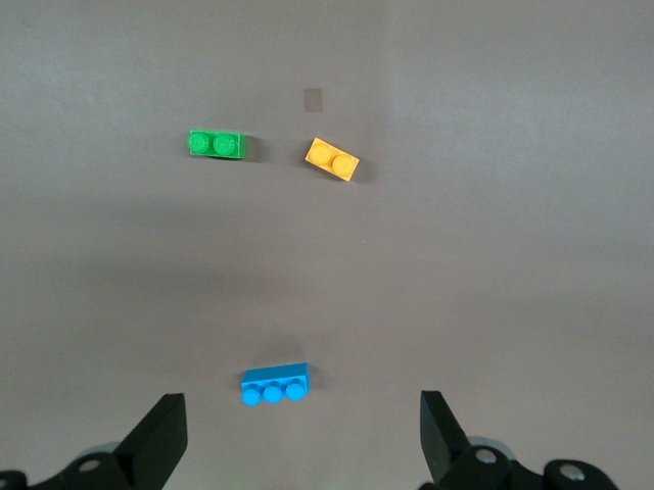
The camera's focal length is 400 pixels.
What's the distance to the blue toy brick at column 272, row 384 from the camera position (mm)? 570
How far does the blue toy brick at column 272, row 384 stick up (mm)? 54
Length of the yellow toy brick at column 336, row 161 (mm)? 60
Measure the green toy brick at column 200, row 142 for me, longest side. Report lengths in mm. 71
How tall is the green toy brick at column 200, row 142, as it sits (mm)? 50
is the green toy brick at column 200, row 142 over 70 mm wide no
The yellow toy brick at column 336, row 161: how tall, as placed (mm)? 51
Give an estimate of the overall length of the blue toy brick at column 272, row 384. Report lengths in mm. 100
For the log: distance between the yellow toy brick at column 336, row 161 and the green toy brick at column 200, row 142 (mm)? 169
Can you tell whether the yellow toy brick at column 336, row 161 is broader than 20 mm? yes
